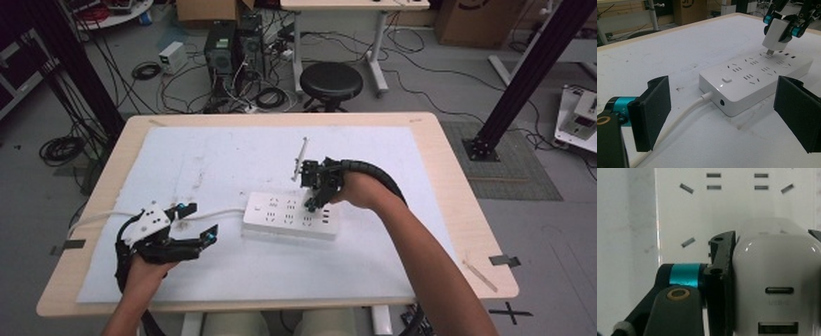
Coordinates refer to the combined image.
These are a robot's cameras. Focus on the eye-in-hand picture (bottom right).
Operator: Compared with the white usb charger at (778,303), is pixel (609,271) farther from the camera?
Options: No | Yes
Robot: Yes
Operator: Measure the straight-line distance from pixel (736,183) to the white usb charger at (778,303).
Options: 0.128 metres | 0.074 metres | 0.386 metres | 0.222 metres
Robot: 0.074 metres
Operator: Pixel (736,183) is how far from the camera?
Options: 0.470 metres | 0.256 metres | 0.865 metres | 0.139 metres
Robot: 0.139 metres
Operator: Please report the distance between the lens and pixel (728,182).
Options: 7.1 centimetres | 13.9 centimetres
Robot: 13.9 centimetres
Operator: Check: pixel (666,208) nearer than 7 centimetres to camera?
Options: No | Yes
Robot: No
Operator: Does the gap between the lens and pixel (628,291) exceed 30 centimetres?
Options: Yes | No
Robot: No
